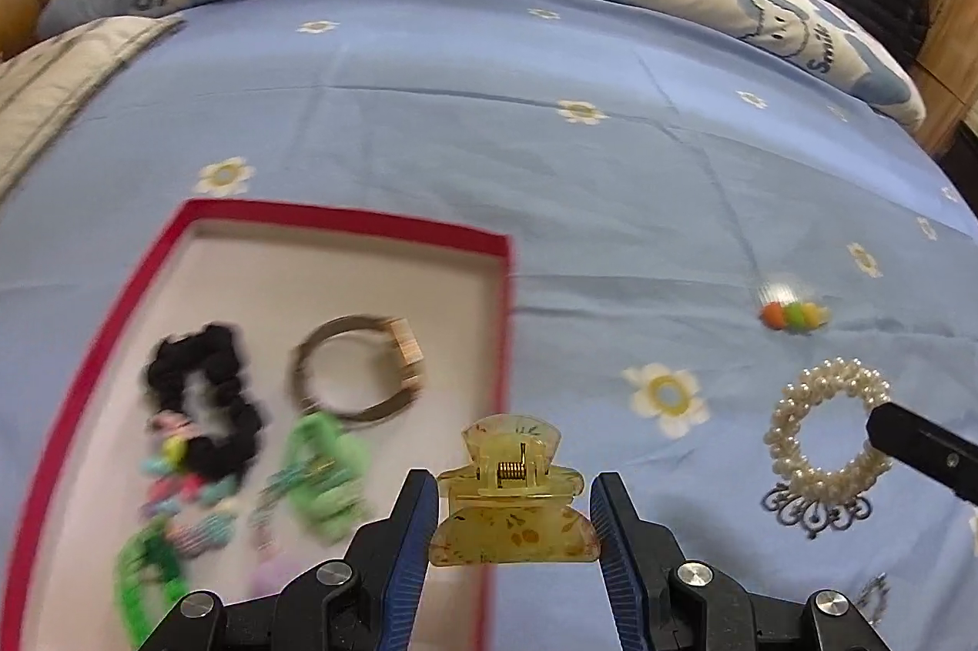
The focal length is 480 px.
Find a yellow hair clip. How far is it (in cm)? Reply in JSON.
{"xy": [511, 512], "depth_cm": 9.9}
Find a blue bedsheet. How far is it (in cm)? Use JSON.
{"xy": [661, 168], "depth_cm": 37.7}
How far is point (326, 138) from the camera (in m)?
0.322
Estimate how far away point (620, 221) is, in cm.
32.8
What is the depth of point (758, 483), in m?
0.232
